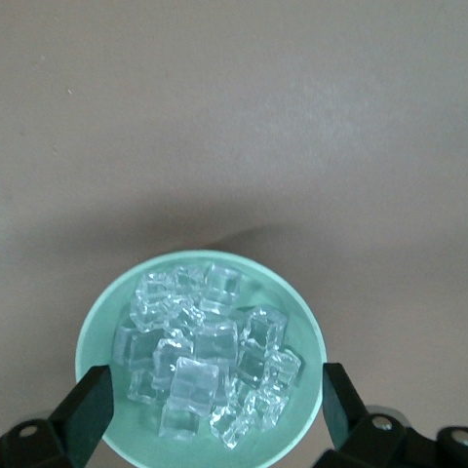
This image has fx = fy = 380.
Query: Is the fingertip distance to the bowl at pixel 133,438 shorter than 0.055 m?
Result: No
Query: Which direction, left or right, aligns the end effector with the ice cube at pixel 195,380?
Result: Left.
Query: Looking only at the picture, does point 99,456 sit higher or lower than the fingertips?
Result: In the picture, point 99,456 appears lower than the fingertips.
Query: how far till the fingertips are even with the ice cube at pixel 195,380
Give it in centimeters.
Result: Close to 7.2 cm.
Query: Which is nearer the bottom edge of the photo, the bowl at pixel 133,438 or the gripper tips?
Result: The bowl at pixel 133,438 is nearer the bottom of the photo than the gripper tips.
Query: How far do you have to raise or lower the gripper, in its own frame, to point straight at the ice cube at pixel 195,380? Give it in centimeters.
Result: Move the gripper 4.1 cm down.
